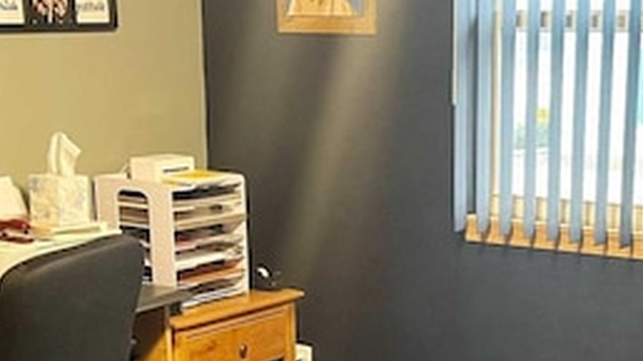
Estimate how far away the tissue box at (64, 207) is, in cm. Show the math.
Edges: (28, 203), (91, 203)
Actual size ≈ 18.1 cm
Apparent size = 91 - 28 = 63 px
Focal length ≈ 1170 px
Distance = focal length * actual size / apparent size = 1170 * 18.1 / 63 = 336.1 cm
